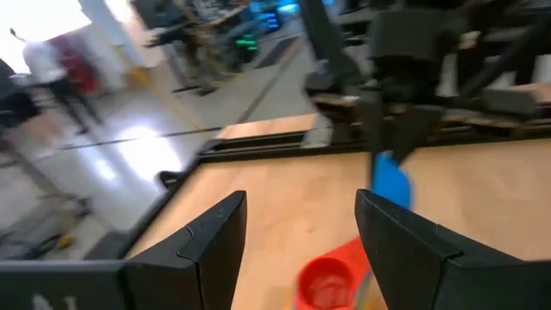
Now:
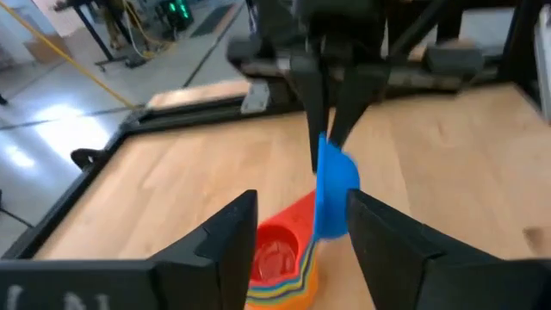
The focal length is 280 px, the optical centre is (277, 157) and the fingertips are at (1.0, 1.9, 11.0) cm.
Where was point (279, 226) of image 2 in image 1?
[336, 260]
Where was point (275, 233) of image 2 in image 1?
[332, 267]
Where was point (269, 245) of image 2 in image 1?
[325, 278]
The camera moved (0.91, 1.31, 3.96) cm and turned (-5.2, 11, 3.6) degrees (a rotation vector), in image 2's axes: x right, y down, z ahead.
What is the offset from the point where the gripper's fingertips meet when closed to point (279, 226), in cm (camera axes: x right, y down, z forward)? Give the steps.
Match in image 1: (336, 260)
Lens distortion: small
Corrected for the turn = (336, 260) rotated by (5.2, -11, -3.6) degrees = (286, 228)
Parallax in x = 286 − 279 = 7 px, too small to triangulate
Depth ≈ 26.2 cm
Right of the camera = (x − centre x) × depth ÷ focal length = (279 − 277) × 26.2 ÷ 280 = 0.2 cm
Down from the camera = (y − centre y) × depth ÷ focal length = (226 − 157) × 26.2 ÷ 280 = 6.5 cm
From the fingertips = (right, down, depth) − fingertips = (0.2, 6.5, 26.2) − (1.0, 1.9, 11.0) = (-0.8, 4.6, 15.2) cm
Between the fingers? no
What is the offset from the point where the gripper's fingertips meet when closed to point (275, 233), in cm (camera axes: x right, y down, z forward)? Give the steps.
Match in image 1: (332, 267)
Lens distortion: small
Corrected for the turn = (332, 267) rotated by (5.2, -11, -3.6) degrees = (282, 235)
Parallax in x = 282 − 275 = 7 px, too small to triangulate
Depth ≈ 26.4 cm
Right of the camera = (x − centre x) × depth ÷ focal length = (275 − 277) × 26.4 ÷ 280 = -0.2 cm
Down from the camera = (y − centre y) × depth ÷ focal length = (233 − 157) × 26.4 ÷ 280 = 7.2 cm
From the fingertips = (right, down, depth) − fingertips = (-0.2, 7.2, 26.4) − (1.0, 1.9, 11.0) = (-1.2, 5.3, 15.4) cm
Between the fingers? no
